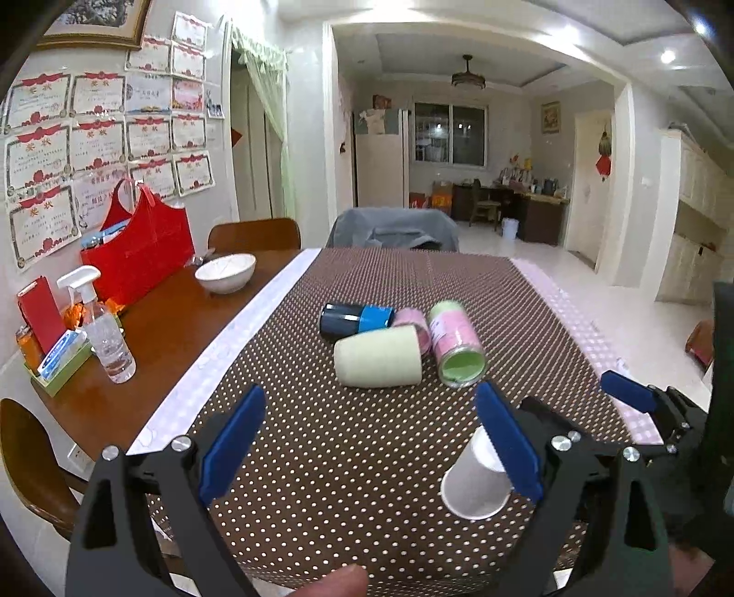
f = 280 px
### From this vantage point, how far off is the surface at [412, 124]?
418.7 cm

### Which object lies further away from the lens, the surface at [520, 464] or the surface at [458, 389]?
the surface at [458, 389]

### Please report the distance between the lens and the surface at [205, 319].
53.3 cm

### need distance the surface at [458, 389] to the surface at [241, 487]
30.2 cm

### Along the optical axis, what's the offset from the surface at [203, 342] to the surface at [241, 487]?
-22.5 cm

